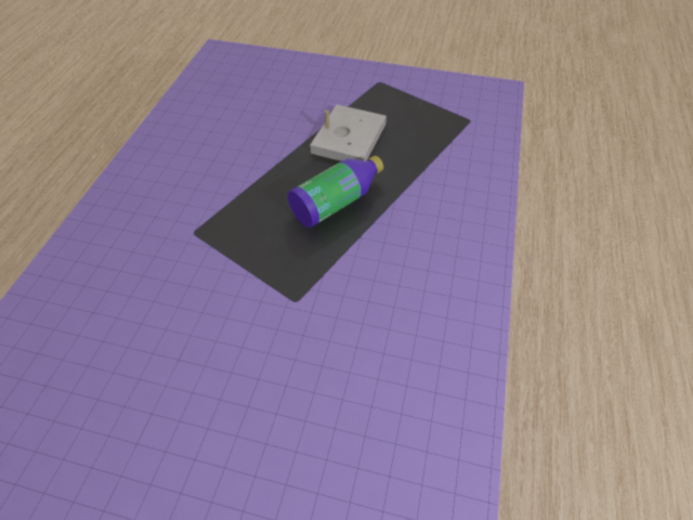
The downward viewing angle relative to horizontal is 53 deg.
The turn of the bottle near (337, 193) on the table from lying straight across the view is 40 deg.
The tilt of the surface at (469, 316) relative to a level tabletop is 0 deg.
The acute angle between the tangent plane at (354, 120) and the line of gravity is 90 deg.
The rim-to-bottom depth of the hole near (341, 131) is 9 mm.
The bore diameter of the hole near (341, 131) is 33 mm.
